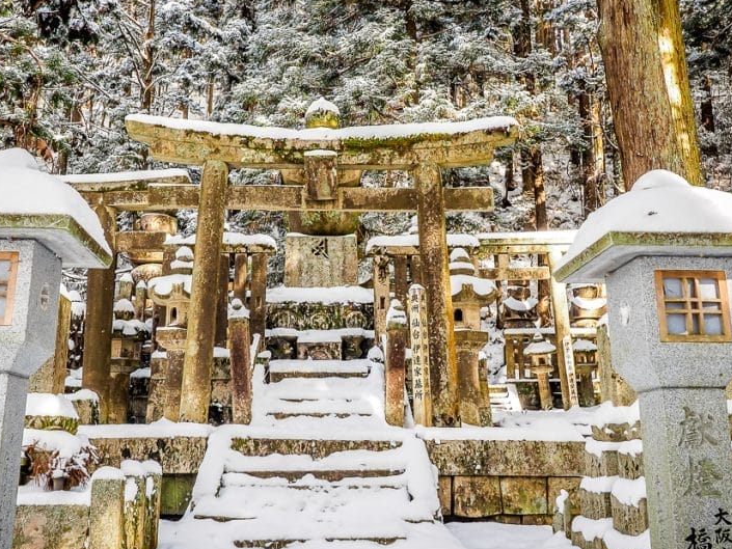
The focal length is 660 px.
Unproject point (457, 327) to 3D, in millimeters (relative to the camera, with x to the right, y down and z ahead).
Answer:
(1177, 683, 8708)

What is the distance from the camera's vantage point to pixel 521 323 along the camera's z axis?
55.4ft

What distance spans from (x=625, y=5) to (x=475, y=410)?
4815 mm

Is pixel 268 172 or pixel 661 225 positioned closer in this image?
pixel 661 225

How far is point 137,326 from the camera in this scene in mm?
10829

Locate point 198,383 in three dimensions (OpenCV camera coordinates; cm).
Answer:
(-198, 128, 769)

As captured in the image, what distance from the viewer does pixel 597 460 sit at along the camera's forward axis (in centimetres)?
579

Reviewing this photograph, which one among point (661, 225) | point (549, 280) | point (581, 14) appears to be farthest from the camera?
point (581, 14)

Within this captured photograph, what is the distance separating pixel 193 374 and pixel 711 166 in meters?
23.7

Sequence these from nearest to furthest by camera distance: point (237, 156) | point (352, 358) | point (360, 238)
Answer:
point (237, 156) < point (352, 358) < point (360, 238)

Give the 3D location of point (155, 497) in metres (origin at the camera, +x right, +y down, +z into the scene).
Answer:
(-1.82, 1.91, 5.62)

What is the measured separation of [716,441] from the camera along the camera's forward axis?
3.41 meters

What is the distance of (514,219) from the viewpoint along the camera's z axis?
20.2m

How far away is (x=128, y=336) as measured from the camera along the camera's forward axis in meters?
10.5

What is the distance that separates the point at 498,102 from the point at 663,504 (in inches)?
532

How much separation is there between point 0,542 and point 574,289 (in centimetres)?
1579

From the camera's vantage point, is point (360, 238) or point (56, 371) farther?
point (360, 238)

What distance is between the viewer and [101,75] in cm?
1974

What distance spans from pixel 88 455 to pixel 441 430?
12.2ft

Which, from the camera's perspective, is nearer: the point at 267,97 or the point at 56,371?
the point at 56,371

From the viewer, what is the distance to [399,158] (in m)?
8.87

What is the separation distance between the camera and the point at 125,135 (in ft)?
60.4

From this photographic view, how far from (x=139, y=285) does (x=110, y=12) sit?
27.0 feet
